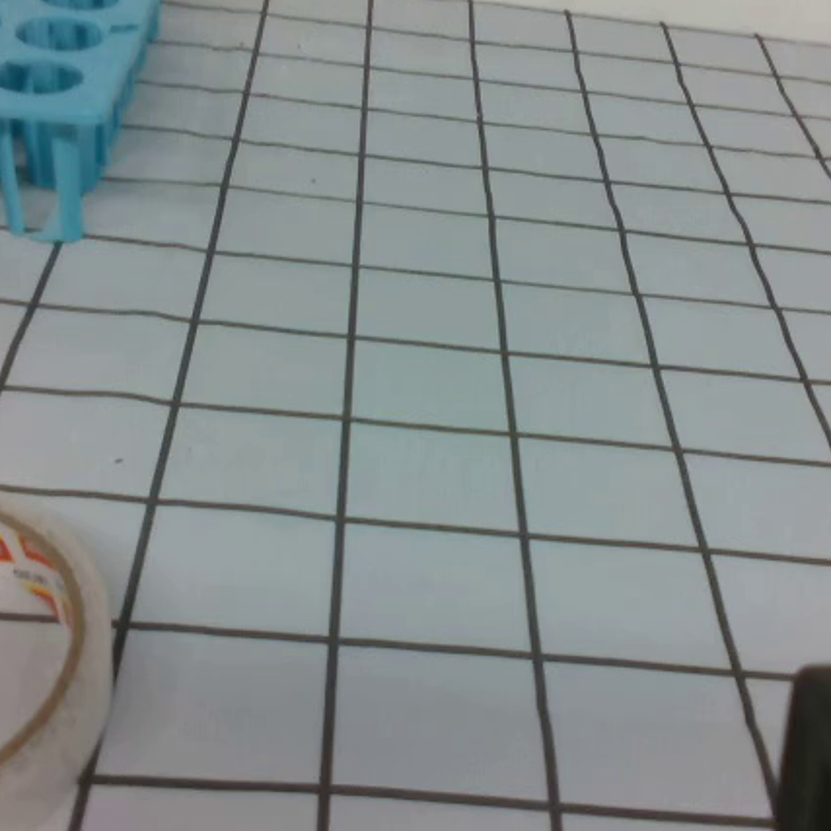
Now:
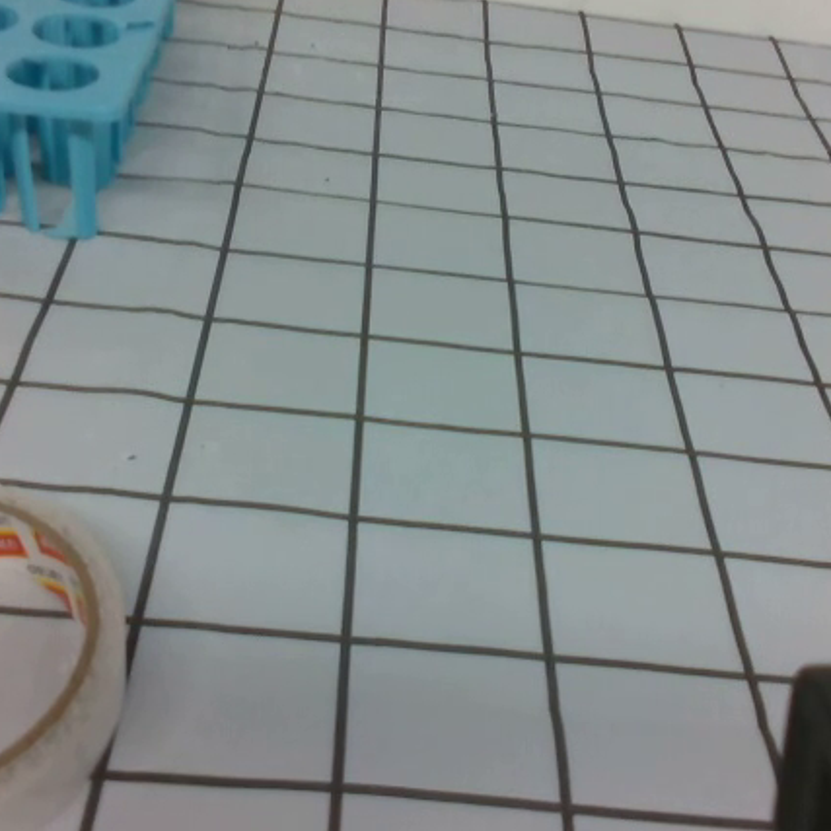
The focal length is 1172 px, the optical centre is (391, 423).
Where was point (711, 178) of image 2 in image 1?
[697, 176]
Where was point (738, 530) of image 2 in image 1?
[725, 527]
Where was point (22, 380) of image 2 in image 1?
[7, 384]
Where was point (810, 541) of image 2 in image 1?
[797, 538]
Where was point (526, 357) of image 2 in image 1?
[513, 356]
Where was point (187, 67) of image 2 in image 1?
[172, 69]
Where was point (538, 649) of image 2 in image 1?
[525, 647]
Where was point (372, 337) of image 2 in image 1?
[359, 338]
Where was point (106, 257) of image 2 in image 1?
[91, 260]
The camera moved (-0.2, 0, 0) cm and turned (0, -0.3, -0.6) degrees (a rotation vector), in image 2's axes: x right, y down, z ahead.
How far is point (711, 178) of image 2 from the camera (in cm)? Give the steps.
In image 1: (697, 176)
Lens distortion: small
Corrected for the turn = (697, 176) rotated by (0, 0.3, 0.6) degrees = (706, 179)
Parallax in x = 706 − 711 = -5 px, too small to triangulate
Estimated depth ≈ 47.9 cm
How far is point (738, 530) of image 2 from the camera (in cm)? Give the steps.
In image 1: (725, 527)
Lens distortion: small
Corrected for the turn = (725, 527) rotated by (0, 0.3, 0.6) degrees = (731, 531)
Parallax in x = 731 − 738 = -7 px, too small to triangulate
Estimated depth ≈ 32.2 cm
